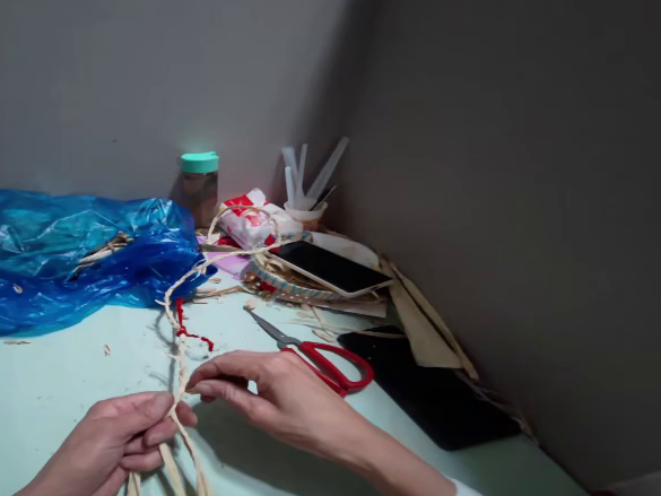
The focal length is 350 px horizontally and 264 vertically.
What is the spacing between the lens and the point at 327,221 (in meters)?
0.67

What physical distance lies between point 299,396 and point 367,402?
0.482 ft

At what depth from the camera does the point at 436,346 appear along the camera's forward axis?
1.370ft

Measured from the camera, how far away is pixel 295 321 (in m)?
0.44

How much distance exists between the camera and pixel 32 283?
348mm

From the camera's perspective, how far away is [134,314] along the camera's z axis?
1.267 feet

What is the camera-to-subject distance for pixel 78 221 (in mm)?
419

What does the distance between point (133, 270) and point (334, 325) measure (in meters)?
0.27

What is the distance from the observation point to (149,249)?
411 millimetres

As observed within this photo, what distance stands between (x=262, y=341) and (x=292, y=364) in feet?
0.54

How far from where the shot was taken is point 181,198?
1.969ft

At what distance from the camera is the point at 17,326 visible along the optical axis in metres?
0.32

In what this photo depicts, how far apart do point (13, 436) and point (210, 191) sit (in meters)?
0.53

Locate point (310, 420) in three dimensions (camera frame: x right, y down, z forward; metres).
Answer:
(-0.009, 0.141, 0.214)

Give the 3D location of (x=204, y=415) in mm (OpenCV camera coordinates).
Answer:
(-106, 206, 288)

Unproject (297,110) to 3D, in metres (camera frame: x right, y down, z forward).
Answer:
(-0.058, -0.281, 0.615)

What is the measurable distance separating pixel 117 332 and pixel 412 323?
337 mm
